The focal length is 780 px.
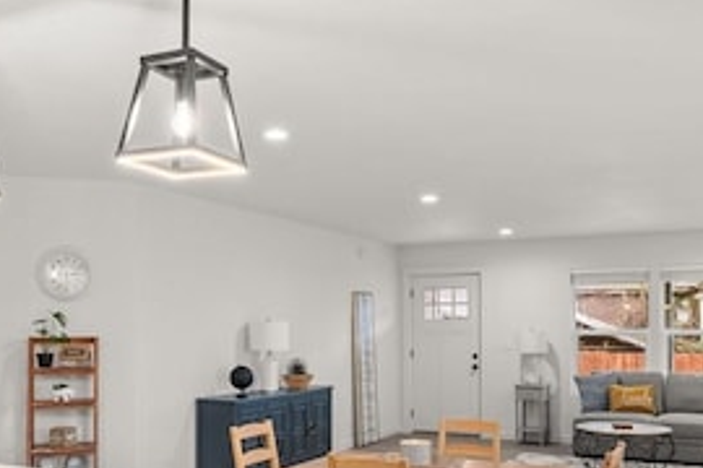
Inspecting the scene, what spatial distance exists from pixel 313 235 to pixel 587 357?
11.6 feet

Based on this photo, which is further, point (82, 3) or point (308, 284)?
point (308, 284)

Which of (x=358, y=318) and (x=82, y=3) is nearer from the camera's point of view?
(x=82, y=3)

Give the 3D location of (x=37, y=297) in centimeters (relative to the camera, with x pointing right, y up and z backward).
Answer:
(-215, -45, -532)

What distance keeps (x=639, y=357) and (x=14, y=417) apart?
21.7 feet

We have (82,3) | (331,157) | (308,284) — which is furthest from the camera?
(308,284)

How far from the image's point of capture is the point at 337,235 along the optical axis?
8507 millimetres

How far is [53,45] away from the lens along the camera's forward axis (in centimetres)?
305

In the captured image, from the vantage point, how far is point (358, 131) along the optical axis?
14.2 feet

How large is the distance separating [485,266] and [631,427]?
3.29 m

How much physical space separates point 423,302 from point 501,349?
46.8 inches

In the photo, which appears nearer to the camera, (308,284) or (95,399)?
(95,399)

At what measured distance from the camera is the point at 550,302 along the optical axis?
30.0ft

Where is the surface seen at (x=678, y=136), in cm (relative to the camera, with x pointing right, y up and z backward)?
(181, 52, -447)

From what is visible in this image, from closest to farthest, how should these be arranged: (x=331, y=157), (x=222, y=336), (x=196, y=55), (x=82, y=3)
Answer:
(x=196, y=55) → (x=82, y=3) → (x=331, y=157) → (x=222, y=336)

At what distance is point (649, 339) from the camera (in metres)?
8.70

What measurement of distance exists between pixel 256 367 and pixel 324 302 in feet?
4.80

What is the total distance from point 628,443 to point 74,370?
4810mm

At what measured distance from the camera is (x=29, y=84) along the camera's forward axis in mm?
3500

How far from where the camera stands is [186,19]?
1992 millimetres

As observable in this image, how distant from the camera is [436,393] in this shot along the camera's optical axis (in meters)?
9.64

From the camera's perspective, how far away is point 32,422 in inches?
198

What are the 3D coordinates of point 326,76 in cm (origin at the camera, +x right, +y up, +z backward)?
(-11, 64, -342)
